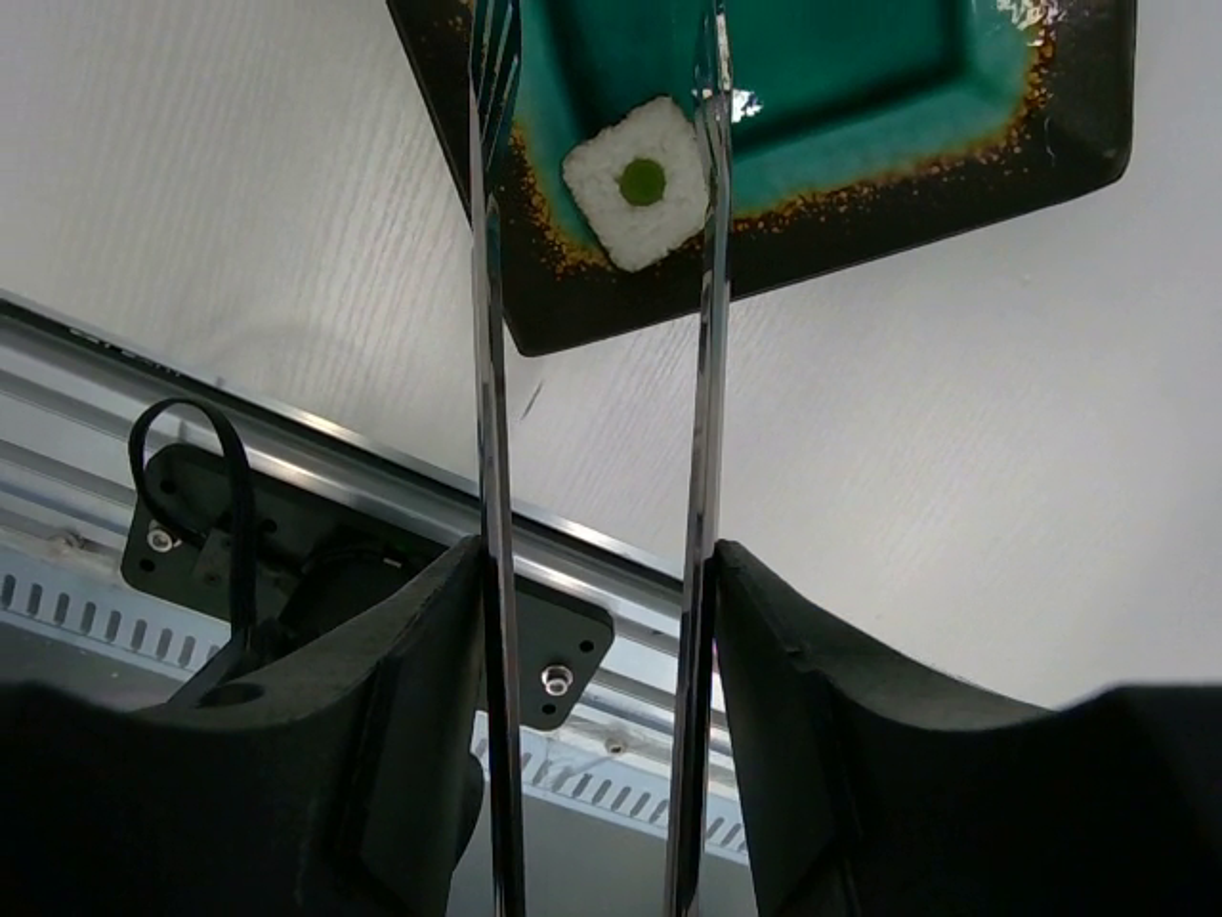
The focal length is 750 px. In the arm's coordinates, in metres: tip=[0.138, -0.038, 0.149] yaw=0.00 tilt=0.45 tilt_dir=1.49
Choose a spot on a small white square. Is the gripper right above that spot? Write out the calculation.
Small white square: pixel (638, 237)
Where the gripper would land: (594, 360)
Offset right in the image ≈ 0.013 m
Offset up in the image ≈ 0.049 m
Image right, in the arm's axes = (cos(yaw), sin(yaw)) = (cos(0.00), sin(0.00)) = (1.000, 0.000)
Image up, in the arm's axes = (-sin(yaw), cos(yaw)) = (0.000, 1.000)
Move = offset right × image right + offset up × image up = 0.013 × (1.000, 0.000) + 0.049 × (0.000, 1.000) = (0.013, 0.049) m
Goal = tip + move = (0.138, -0.038) + (0.013, 0.049) = (0.151, 0.011) m
Distance to move = √(0.013² + 0.049²) = 0.051 m
Lined up (within 0.02 m)? 0.051 ≥ 0.02, so no
